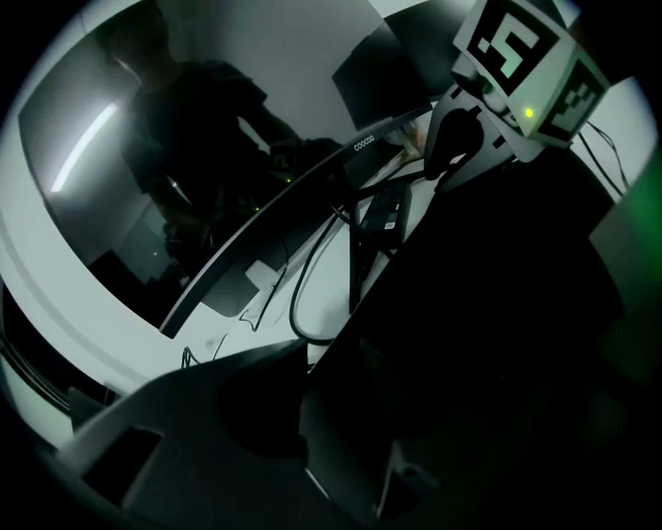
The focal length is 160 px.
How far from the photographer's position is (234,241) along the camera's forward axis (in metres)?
0.123

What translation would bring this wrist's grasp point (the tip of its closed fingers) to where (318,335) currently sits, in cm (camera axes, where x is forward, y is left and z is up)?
(5.2, 2.4, -2.5)

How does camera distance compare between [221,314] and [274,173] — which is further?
[221,314]

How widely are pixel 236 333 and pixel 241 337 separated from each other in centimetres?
2.4

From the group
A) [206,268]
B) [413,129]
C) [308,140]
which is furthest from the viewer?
[413,129]

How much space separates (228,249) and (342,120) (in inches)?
7.46

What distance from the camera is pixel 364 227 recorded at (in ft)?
0.637

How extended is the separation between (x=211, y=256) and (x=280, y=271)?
153 mm

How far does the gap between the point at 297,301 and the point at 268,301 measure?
0.211ft

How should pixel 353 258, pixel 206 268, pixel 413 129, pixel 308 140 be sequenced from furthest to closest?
pixel 413 129 > pixel 353 258 > pixel 308 140 > pixel 206 268

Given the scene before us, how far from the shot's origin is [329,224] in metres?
0.274

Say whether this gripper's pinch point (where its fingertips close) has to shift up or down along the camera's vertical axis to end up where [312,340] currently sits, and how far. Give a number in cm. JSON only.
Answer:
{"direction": "down", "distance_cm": 2.9}

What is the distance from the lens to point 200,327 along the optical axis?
0.274 meters

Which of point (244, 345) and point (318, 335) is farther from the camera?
point (244, 345)

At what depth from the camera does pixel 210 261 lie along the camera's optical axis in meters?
0.114

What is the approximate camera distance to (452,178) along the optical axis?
127 mm

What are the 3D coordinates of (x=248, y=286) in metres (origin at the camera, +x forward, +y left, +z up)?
(0.235, 0.136, -0.036)

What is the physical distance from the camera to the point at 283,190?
136 mm

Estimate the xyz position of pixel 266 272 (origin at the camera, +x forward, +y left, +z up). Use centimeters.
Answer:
(24.5, 10.9, -1.4)

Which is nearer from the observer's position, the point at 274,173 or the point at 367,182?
the point at 274,173

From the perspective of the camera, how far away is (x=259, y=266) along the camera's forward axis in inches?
9.21

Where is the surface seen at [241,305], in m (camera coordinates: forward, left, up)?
(0.235, 0.152, -0.070)

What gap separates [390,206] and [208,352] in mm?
426

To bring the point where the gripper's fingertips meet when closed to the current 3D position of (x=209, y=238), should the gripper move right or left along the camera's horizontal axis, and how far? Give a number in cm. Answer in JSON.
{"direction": "left", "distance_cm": 11.0}

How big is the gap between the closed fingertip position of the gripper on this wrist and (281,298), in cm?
15.1

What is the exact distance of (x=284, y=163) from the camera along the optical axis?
128mm

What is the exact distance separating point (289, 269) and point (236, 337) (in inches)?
6.06
